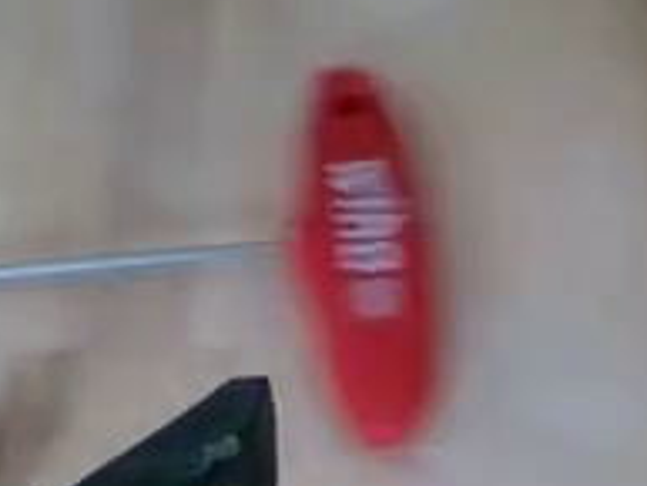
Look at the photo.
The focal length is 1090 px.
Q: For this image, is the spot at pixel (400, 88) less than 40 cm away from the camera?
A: Yes
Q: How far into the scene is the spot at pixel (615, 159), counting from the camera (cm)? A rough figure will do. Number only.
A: 23
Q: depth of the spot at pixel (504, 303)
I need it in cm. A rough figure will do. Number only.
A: 21
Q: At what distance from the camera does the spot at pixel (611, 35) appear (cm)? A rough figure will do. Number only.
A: 25
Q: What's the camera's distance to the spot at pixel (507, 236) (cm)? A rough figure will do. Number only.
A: 22
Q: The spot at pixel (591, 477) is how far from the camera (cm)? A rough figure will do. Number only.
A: 19
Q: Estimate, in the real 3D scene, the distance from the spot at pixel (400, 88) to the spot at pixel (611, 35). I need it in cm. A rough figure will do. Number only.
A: 5
